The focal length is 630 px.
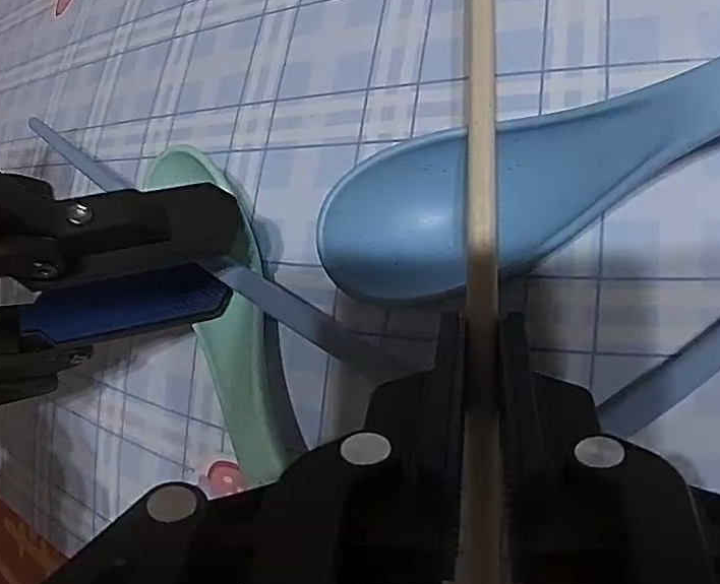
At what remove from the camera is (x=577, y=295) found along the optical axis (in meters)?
0.129

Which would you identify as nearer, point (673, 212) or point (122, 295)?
point (673, 212)

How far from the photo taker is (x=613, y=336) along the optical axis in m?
0.124

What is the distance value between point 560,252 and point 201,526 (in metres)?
0.095

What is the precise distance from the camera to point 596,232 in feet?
0.422

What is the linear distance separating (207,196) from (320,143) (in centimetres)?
4.0

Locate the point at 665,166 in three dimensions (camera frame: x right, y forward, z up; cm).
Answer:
(6.1, 11.3, 2.4)

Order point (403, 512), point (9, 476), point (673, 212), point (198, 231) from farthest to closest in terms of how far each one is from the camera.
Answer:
point (9, 476)
point (198, 231)
point (673, 212)
point (403, 512)

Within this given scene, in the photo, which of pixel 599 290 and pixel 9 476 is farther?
pixel 9 476

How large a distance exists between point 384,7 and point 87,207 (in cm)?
10.3

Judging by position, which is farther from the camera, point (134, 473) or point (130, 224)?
point (134, 473)

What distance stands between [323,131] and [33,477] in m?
0.204

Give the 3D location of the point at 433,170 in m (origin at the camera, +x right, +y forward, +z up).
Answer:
(0.016, 0.130, 0.026)

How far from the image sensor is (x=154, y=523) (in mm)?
73

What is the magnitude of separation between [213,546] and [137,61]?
222 mm

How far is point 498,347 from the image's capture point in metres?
0.111

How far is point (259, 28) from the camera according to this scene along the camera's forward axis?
201 millimetres

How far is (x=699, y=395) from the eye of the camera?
112mm

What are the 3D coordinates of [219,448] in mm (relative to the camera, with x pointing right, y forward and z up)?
(-43, 182, -48)

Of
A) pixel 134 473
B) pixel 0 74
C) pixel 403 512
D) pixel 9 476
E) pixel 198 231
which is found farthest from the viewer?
pixel 0 74

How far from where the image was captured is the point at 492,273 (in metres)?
0.123

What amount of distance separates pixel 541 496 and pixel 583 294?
65 millimetres

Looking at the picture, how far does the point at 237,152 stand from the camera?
0.640 ft
